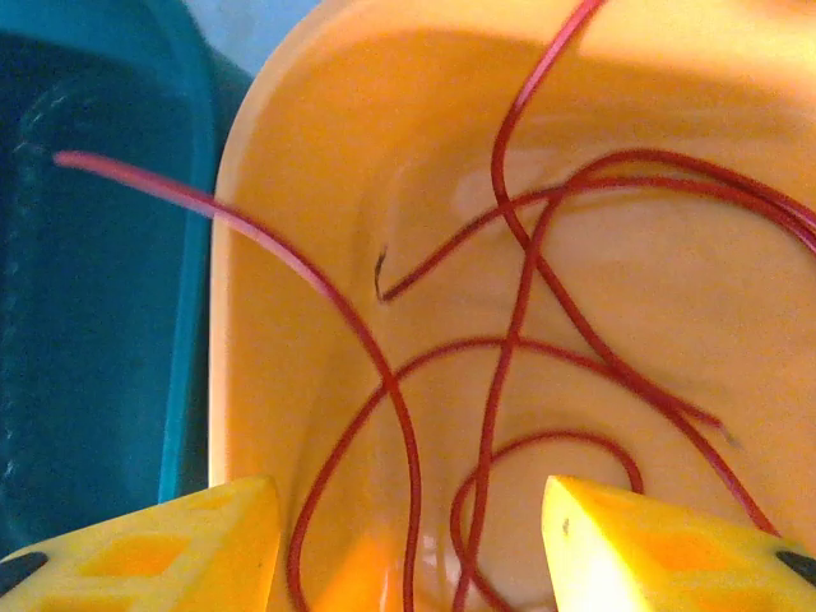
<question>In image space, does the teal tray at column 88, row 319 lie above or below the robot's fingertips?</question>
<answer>In the image, the teal tray at column 88, row 319 is above the robot's fingertips.</answer>
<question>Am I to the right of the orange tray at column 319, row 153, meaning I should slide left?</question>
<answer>Yep</answer>
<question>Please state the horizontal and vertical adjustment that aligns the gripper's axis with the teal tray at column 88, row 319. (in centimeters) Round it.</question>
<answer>The gripper should go 13 centimeters left and 2 centimeters down.</answer>
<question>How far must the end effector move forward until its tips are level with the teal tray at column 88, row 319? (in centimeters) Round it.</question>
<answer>12 centimeters in the pointing direction.</answer>
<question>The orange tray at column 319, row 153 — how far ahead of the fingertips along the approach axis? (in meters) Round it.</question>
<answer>0.05 meters from the fingertips.</answer>
